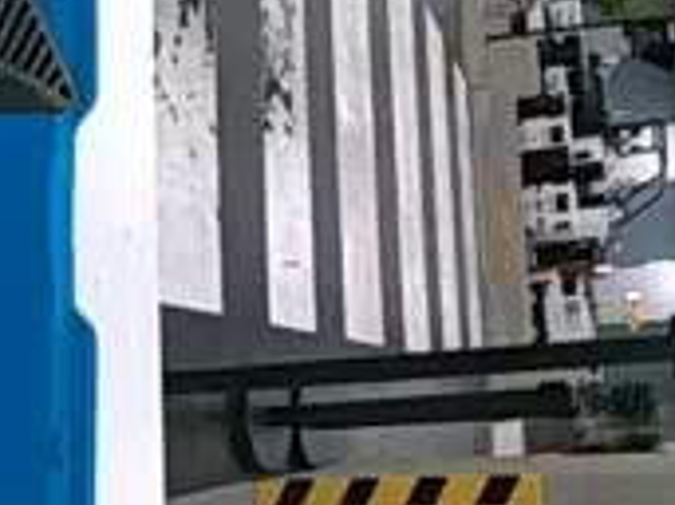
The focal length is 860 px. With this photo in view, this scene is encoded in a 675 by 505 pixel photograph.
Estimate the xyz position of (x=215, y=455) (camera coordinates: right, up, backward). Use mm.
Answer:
(-313, -524, -2187)

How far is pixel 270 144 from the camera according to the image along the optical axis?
277.0cm

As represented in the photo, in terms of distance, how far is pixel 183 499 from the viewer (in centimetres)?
200.4

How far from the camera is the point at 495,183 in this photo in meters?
7.397

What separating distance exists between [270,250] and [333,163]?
73.9 centimetres

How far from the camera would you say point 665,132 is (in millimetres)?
7350

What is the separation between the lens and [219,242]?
92.84 inches

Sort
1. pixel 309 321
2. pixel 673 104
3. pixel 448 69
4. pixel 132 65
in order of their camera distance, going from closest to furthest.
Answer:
pixel 132 65
pixel 309 321
pixel 448 69
pixel 673 104

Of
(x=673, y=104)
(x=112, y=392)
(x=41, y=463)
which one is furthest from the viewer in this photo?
(x=673, y=104)

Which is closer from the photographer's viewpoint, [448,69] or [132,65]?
[132,65]

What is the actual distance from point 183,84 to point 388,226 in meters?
1.891

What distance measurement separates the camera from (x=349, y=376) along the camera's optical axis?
1591mm

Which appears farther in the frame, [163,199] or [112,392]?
[163,199]

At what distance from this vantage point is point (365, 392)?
139.56 inches

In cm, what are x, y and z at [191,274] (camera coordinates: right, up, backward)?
(-36.8, -5.8, -219.3)

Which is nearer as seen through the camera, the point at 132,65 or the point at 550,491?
the point at 132,65

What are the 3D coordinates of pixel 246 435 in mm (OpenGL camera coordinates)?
(-248, -506, -2342)

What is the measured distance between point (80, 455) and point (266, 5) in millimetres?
2658

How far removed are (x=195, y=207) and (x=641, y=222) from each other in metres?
5.917

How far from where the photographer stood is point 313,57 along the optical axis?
10.591ft

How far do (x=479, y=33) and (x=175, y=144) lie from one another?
5.244 meters

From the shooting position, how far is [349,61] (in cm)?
366.6

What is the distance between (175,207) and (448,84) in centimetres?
407.3
